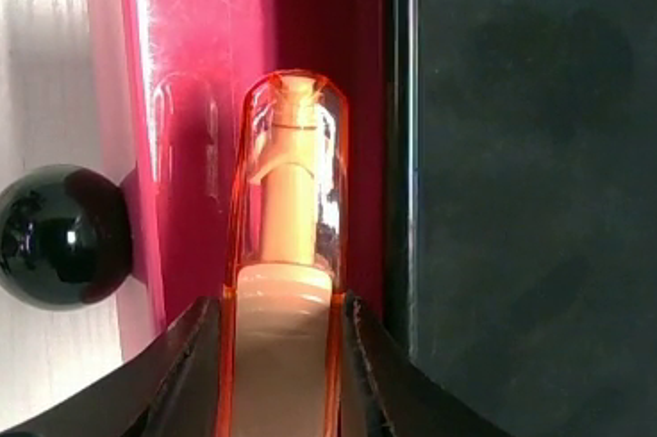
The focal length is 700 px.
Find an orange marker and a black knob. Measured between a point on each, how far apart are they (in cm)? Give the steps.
Orange marker: at (284, 286), depth ≈ 13.5 cm
Black knob: at (58, 232), depth ≈ 13.7 cm
Difference across the image ≈ 4.6 cm
Depth difference = 13.7 - 13.5 = 0.2 cm
Total distance = sqrt(difference across the image^2 + depth difference^2) = sqrt(4.6^2 + 0.2^2) = 4.6 cm
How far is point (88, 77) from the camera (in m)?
0.283
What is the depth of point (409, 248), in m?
0.144
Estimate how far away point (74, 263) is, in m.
0.139
